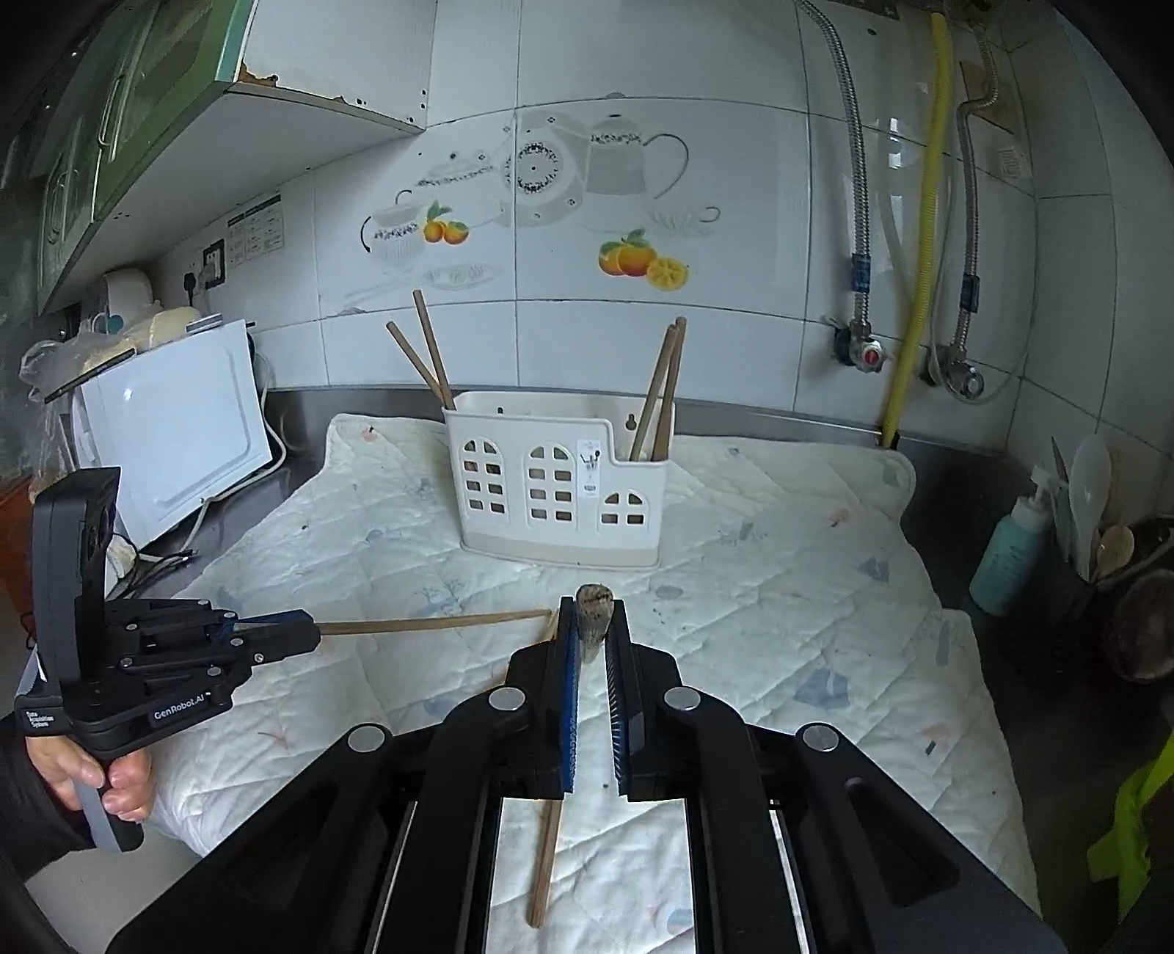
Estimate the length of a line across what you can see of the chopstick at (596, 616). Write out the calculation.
Actual size ~ 1.7 cm
Endpoints: (592, 584), (600, 643)
Size in pixels = sqrt((600 - 592)**2 + (643 - 584)**2) = 60 px
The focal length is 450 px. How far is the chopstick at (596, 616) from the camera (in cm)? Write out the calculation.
Depth = focal length * actual size / size in pixels = 450 * 1.7 / 60 = 12.8 cm
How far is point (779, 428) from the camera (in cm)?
46.6
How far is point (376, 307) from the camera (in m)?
0.54
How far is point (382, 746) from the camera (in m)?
0.06
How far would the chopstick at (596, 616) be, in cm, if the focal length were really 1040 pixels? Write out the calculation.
Depth = focal length * actual size / size in pixels = 1040 * 1.7 / 60 = 29.5 cm
